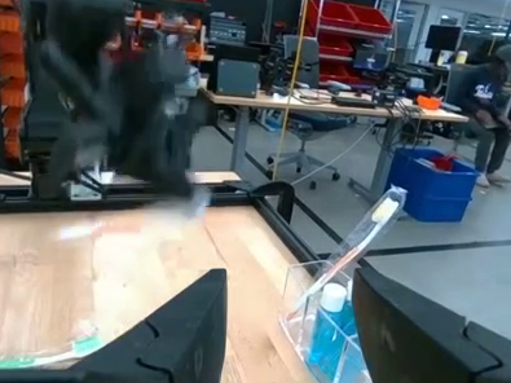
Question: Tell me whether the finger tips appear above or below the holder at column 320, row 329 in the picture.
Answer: Above.

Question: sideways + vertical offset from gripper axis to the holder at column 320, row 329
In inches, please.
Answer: 2.4 in right, then 8.0 in down.

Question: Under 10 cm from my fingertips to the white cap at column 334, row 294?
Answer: No.

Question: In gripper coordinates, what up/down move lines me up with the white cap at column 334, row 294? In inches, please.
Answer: 6.5 in down.

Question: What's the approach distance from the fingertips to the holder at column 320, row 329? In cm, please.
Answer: 26.1 cm.

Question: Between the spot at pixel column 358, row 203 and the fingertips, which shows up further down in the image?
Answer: The fingertips.

